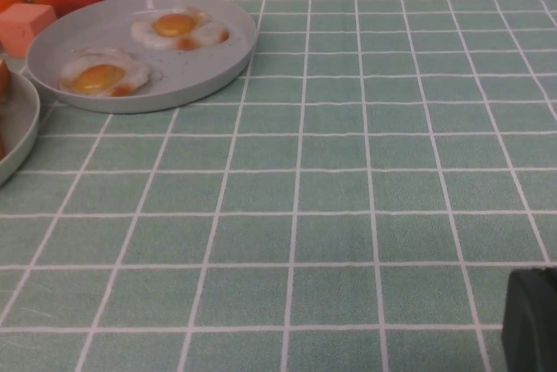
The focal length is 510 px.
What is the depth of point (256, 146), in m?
0.362
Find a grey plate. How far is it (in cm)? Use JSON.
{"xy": [192, 72], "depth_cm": 42.8}
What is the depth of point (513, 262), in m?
0.287
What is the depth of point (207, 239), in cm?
30.0
